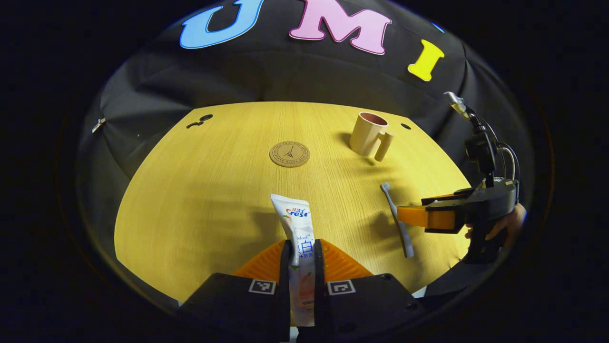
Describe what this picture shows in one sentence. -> A gripper with orange fingers holds a white tube over a wooden table with a handled cup, a round coaster and a thin grey item, while another gripper reaches in from the right.
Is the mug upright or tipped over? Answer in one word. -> Upright
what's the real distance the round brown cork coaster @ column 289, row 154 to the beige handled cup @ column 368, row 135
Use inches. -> 7.3
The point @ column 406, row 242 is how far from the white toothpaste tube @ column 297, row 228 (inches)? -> 8.2
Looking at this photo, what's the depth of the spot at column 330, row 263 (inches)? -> 3.5
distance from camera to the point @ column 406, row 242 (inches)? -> 7.7
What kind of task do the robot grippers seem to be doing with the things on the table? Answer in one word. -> Tidying
